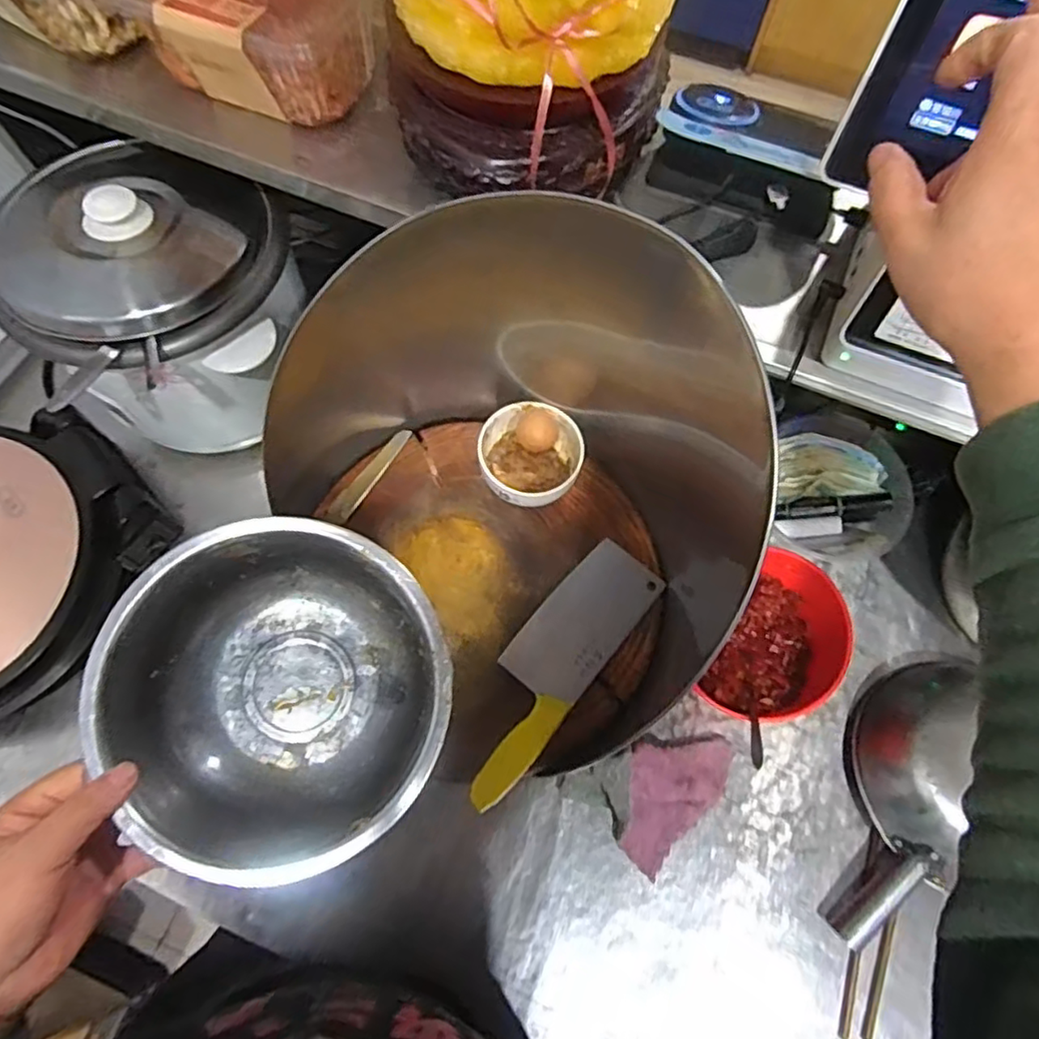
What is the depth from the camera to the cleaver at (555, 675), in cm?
60.7
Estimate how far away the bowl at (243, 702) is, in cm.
42.6
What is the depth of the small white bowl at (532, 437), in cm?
66.7
